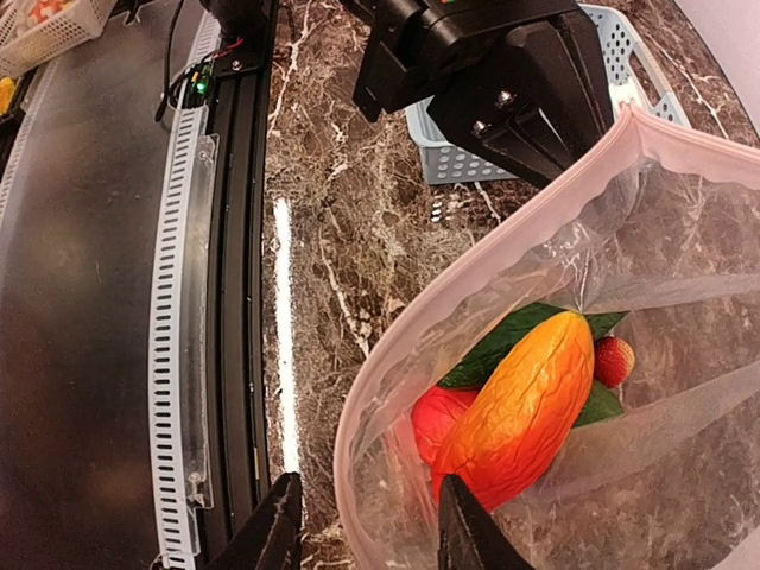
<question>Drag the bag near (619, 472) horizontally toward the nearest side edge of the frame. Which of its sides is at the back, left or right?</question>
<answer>left</answer>
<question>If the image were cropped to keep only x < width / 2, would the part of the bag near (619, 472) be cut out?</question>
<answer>yes</answer>
